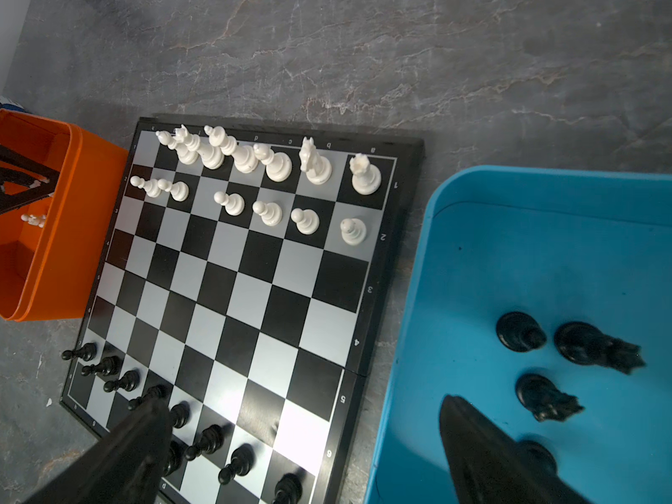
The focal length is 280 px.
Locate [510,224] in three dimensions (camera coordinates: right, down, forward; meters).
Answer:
(0.098, -0.015, 0.174)

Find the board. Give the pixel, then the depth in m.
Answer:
(258,305), 0.198 m

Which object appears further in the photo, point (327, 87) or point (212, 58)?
point (212, 58)

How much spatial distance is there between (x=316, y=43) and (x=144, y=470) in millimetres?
273

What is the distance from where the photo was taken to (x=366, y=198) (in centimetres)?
18.6

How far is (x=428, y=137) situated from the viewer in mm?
196

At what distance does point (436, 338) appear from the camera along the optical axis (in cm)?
17.6

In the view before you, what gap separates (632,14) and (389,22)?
0.439 feet

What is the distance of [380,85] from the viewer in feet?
0.692

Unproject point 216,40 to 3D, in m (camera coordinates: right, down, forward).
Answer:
(-0.120, -0.197, 0.268)

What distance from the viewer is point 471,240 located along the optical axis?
178mm

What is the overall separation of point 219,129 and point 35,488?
40.6cm

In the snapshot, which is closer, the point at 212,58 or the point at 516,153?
the point at 516,153

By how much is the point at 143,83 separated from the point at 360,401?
372 millimetres

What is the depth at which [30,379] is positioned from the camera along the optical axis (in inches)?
11.49

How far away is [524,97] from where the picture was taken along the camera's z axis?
7.20 inches

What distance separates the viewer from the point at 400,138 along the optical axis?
0.185m

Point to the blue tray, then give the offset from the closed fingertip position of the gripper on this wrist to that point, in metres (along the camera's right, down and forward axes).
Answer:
(564, 182), offset (0.105, -0.076, 0.034)

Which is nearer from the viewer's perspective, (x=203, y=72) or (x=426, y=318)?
(x=426, y=318)
